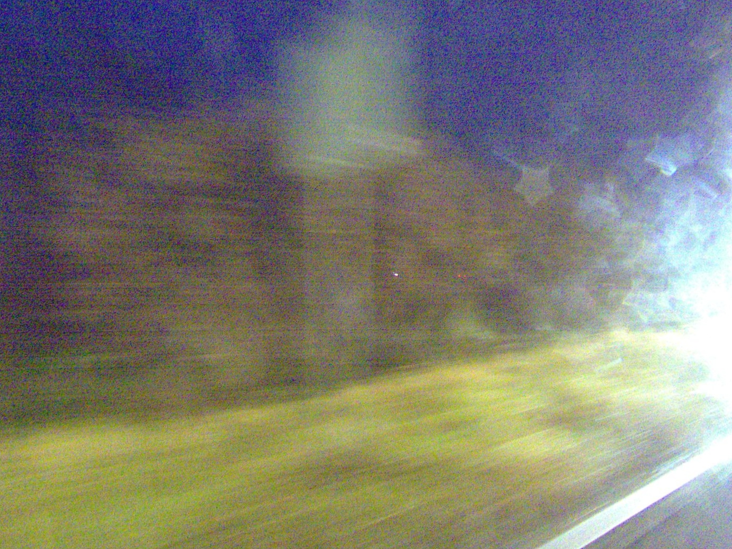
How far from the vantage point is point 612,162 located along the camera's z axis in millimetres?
13358

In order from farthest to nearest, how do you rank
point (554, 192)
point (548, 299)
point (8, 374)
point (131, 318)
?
point (548, 299) → point (554, 192) → point (8, 374) → point (131, 318)

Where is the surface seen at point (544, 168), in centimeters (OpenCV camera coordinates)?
(488, -279, 1401)

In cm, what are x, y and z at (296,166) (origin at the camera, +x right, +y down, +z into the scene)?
(-93, -142, 727)

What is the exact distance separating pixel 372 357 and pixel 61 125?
585 centimetres

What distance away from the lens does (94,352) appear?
18.3 ft

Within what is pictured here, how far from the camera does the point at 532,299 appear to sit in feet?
47.3

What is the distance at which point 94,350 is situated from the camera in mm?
5370

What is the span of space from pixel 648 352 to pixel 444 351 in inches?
147

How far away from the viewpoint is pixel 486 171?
1183 cm

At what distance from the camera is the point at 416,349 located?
350 inches

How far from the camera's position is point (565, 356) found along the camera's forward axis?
7162 mm

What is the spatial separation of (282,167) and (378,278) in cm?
278

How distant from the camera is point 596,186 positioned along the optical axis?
12279mm

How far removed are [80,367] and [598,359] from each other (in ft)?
21.3

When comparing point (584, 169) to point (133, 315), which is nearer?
point (133, 315)

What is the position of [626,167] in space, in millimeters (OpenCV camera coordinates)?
(6777, -2666, 13216)

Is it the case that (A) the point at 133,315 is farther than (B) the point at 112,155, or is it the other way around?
(B) the point at 112,155

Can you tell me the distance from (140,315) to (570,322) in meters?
10.5

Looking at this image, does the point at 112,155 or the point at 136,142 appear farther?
the point at 136,142

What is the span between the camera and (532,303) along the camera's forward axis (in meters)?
14.4

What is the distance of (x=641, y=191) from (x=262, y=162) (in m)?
9.85

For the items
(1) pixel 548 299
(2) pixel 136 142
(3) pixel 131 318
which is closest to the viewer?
(3) pixel 131 318
